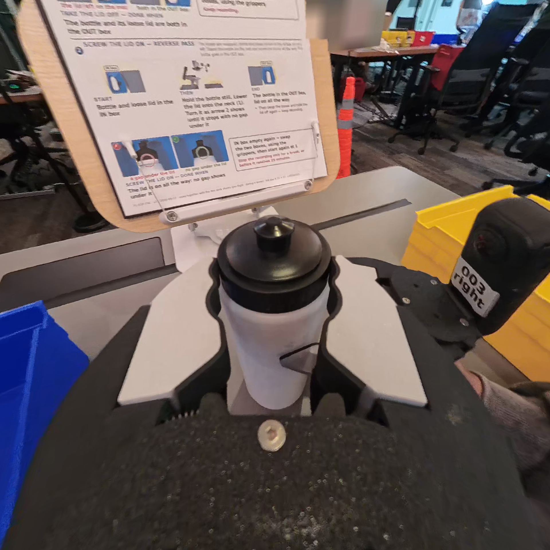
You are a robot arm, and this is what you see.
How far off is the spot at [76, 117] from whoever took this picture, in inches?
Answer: 9.5
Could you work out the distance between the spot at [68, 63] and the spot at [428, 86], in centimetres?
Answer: 303.4
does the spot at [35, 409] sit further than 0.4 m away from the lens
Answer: no
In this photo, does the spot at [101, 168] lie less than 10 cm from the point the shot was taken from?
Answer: no
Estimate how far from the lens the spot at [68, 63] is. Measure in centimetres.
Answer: 23.0
